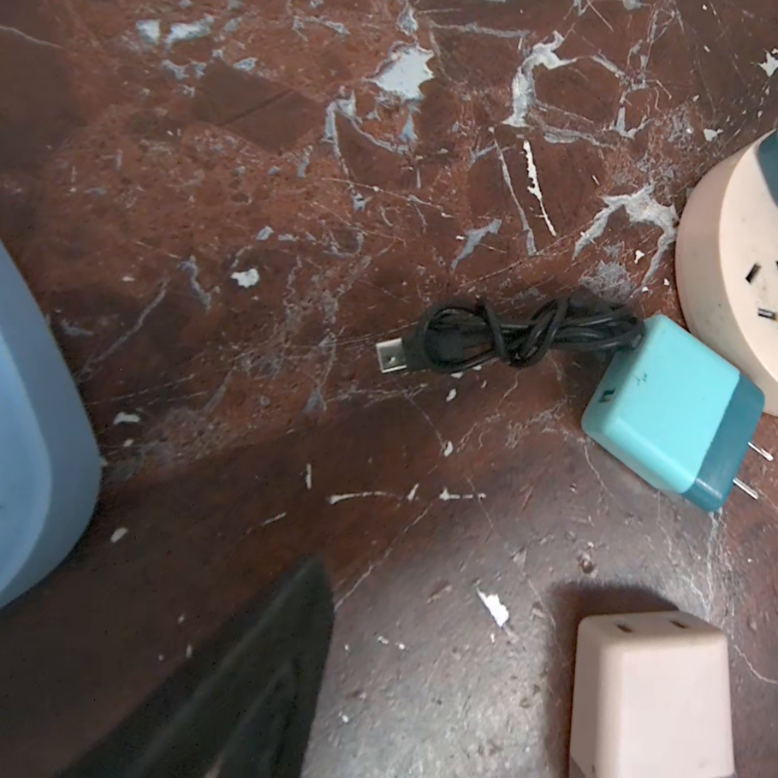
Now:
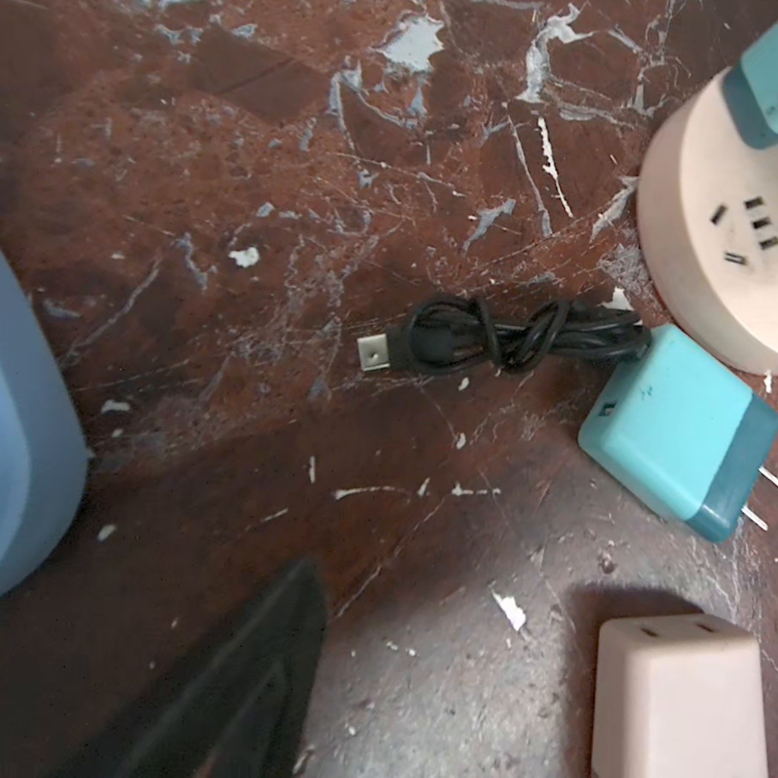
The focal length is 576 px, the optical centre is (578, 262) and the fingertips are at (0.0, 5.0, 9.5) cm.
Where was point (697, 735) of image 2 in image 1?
[666, 724]
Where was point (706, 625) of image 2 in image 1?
[679, 621]
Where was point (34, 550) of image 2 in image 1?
[54, 552]
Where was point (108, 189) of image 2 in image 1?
[119, 216]
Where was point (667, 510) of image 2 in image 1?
[664, 484]
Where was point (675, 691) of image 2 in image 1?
[648, 684]
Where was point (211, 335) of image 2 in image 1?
[215, 351]
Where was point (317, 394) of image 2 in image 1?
[313, 406]
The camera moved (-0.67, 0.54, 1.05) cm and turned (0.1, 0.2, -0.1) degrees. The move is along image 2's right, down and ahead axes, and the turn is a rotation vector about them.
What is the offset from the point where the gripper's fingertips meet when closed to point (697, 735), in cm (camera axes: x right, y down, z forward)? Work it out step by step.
Match in image 1: (666, 724)
Lens distortion: small
With the camera's turn undone = (666, 724) rotated by (-0.1, -0.2, 0.1) degrees = (663, 726)
Shift in x = 663 - 697 = -34 px
Pixels from centre = 663 - 578 = 85 px
Depth = (focal length * move right - pixels from centre * move ahead) / shift = (576 * (-0.67) - 85 * 1.05) / (-34) = (-385.92 - 89.25) / (-34) = -475.17 / (-34) = 14.0 cm
Right of the camera: about 2.9 cm
Down from the camera: about 10.8 cm
From the fingertips = (right, down, depth) - fingertips = (2.9, 10.8, 14.0) - (0.0, 5.0, 9.5) = (2.9, 5.8, 4.5) cm
Would closing now pinch that exact spot? no
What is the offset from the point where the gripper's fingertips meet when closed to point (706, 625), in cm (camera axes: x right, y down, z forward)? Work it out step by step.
Match in image 1: (679, 621)
Lens distortion: small
With the camera's turn undone = (679, 621) rotated by (-0.1, -0.2, 0.1) degrees = (676, 622)
Shift in x = 676 - 706 = -30 px
Pixels from centre = 676 - 578 = 98 px
Depth = (focal length * move right - pixels from centre * move ahead) / shift = (576 * (-0.67) - 98 * 1.05) / (-30) = (-385.92 - 102.9) / (-30) = -488.82 / (-30) = 16.3 cm
Right of the camera: about 3.6 cm
Down from the camera: about 9.6 cm
From the fingertips = (right, down, depth) - fingertips = (3.6, 9.6, 16.3) - (0.0, 5.0, 9.5) = (3.6, 4.6, 6.8) cm
Would closing now pinch that exact spot? no
